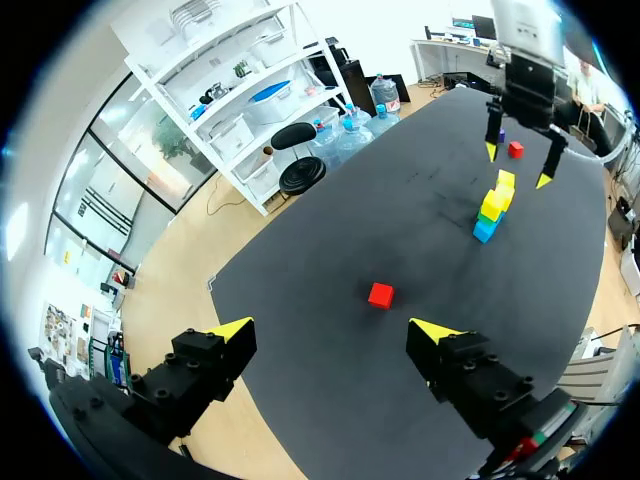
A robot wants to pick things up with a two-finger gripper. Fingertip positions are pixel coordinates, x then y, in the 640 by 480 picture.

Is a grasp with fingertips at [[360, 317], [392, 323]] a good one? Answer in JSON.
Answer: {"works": false, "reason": "misses"}

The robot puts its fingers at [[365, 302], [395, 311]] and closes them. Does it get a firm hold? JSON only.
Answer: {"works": true}

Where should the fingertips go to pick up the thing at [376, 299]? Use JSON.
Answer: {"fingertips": [[367, 295], [398, 302]]}

